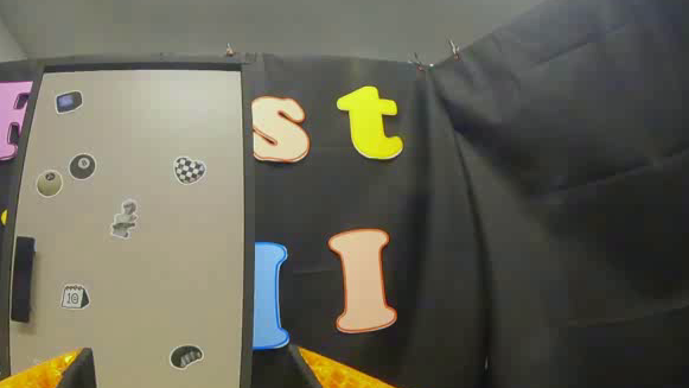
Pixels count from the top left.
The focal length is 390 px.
So how far away from us is the point at <274, 267> in this picture (cm)?
88.5
From this vantage point, how far off is the point at <70, 114> (cm)?
49.7
Compute the depth of the point at <457, 83> in camera coordinates. Answer in cm.
111.6
Is the point at <289, 128> farther from the camera than the point at <184, 18>?
No
Verify: the point at <59, 64> has smaller depth from the camera than the point at <249, 12>.
Yes
I'm wondering how far the point at <249, 12> is from the point at <274, 267>. Answer in cm.
233.7
Give an estimate of the distance between the point at <289, 128> and the point at <184, 18>. Answer in cm.
204.2
